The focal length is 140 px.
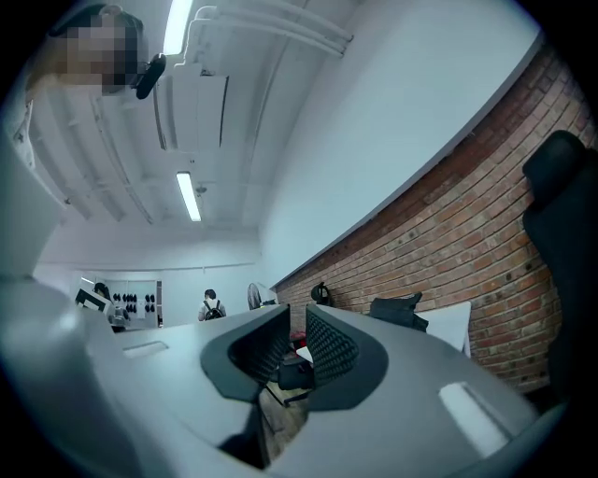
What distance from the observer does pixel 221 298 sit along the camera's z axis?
2.70 metres

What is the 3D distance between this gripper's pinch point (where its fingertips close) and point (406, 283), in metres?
0.92

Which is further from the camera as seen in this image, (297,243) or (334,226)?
(297,243)

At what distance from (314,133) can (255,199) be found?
1.91 meters

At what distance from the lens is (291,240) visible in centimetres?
183.9

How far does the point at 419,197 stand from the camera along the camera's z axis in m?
0.63

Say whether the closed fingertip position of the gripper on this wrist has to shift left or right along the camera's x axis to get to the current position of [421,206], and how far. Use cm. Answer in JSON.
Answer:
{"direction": "right", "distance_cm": 68.4}

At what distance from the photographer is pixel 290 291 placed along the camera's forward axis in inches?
91.52

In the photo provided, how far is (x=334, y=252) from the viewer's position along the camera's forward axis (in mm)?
1313

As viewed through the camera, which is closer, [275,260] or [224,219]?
[275,260]

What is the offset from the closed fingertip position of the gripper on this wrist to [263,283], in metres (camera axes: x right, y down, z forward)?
(-0.817, 1.061, 3.053)

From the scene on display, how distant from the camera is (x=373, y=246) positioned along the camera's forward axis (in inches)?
36.61

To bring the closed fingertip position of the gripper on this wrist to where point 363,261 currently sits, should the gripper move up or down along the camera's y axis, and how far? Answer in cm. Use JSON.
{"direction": "down", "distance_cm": 14.5}

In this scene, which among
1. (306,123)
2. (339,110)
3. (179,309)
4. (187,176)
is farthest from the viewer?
(179,309)

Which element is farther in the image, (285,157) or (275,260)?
(275,260)

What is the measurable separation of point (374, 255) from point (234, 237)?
329.2cm

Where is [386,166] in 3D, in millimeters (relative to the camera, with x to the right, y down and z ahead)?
(488, -384, 660)

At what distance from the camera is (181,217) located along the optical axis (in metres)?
2.76

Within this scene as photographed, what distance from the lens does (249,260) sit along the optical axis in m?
3.29

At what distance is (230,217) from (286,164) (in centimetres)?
198.5

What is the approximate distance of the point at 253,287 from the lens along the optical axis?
6.200ft

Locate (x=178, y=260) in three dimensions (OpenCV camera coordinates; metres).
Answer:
(-2.725, 0.573, 2.635)

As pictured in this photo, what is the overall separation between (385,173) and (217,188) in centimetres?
262.5

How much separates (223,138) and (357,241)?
6.958 ft

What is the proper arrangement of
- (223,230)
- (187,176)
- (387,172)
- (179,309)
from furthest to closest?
(223,230), (179,309), (187,176), (387,172)

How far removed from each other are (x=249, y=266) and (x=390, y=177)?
3.24 m

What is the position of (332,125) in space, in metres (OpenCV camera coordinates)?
(0.291, -0.945, 1.006)
